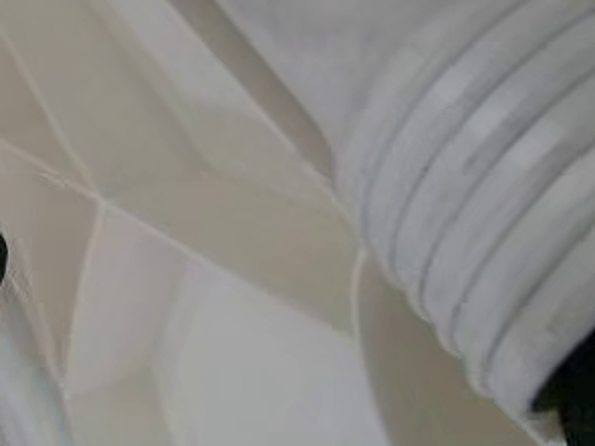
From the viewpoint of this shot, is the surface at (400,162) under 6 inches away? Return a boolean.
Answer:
true
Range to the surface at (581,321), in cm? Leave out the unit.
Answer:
7.1
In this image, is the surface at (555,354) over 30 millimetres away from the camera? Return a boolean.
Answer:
true
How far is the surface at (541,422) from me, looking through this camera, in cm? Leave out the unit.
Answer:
7.5
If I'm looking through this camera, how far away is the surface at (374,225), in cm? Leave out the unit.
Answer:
8.6
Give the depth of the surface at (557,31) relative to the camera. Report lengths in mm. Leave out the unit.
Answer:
73
